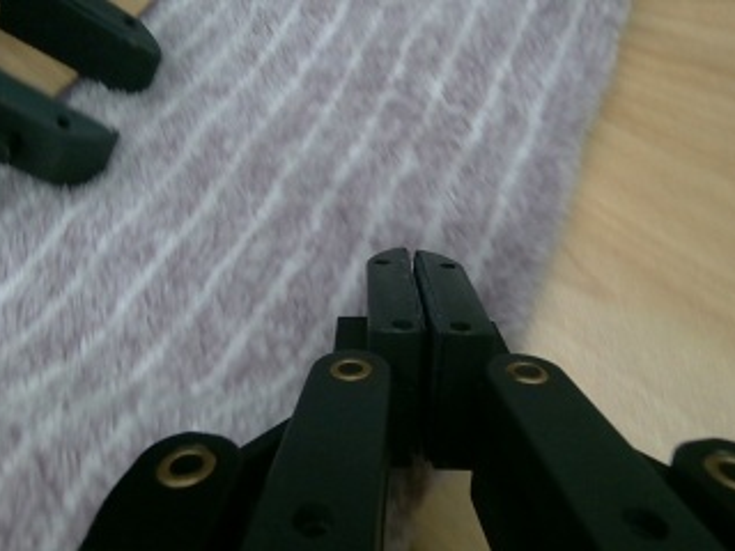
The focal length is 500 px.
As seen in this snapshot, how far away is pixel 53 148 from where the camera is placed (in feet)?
0.393

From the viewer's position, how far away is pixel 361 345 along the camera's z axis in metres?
0.081

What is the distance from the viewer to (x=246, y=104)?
0.512 ft

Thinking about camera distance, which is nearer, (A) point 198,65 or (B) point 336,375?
(B) point 336,375

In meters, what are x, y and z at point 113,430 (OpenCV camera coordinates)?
(-0.051, 0.031, 0.100)

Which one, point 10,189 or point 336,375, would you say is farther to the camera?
point 10,189

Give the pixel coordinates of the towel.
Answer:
(230, 230)

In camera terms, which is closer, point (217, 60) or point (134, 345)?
point (134, 345)

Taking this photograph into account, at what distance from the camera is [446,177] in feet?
0.456

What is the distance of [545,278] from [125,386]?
0.330 feet

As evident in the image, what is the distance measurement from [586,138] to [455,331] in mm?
104

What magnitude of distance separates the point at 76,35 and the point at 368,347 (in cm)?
12.7

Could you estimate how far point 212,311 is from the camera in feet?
0.329

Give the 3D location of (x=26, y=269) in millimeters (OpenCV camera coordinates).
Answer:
(-91, -2, 132)

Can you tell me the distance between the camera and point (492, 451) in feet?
0.216

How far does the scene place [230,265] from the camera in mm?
105

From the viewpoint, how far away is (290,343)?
0.099m

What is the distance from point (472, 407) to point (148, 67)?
132mm
